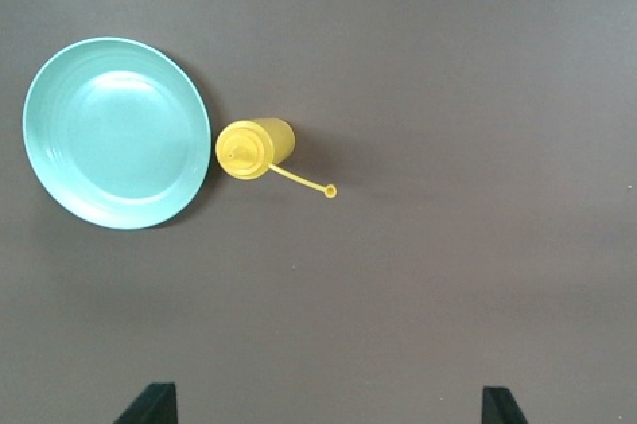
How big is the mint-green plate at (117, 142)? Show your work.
True size ≈ 19.7 cm
Edges: (117, 38), (117, 228)
Apparent size = 228 − 38 = 190 px
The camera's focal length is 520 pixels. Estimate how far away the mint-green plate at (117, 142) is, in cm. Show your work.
Depth = focal length × true size / apparent size = 520 × 19.7 / 190 = 53.9 cm
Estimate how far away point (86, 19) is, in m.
0.540
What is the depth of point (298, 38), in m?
0.537
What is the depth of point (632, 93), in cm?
54.1
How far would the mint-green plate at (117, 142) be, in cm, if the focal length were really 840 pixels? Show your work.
Depth = focal length × true size / apparent size = 840 × 19.7 / 190 = 87.1 cm
